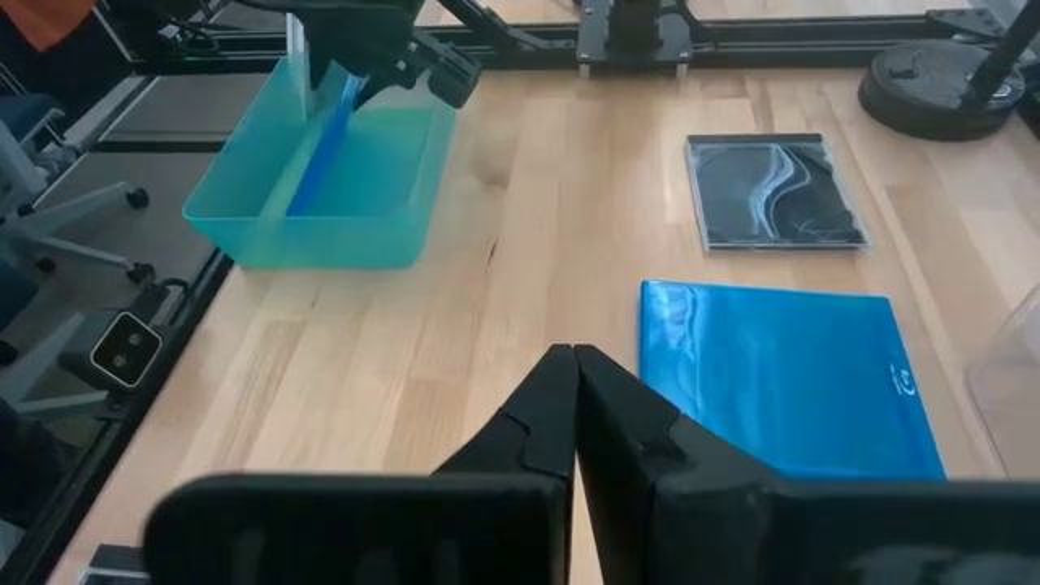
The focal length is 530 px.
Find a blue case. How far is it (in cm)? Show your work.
Location: (777, 363)
Opposite edges: (640, 373), (918, 392)
Size in the image = sqrt((918 - 640)^2 + (392 - 373)^2) = 279 px
True size ≈ 17.4 cm
Depth = focal length * true size / size in the image = 530 * 17.4 / 279 = 33.1 cm
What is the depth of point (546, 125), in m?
0.549
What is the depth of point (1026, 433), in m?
0.319
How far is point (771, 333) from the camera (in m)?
0.365
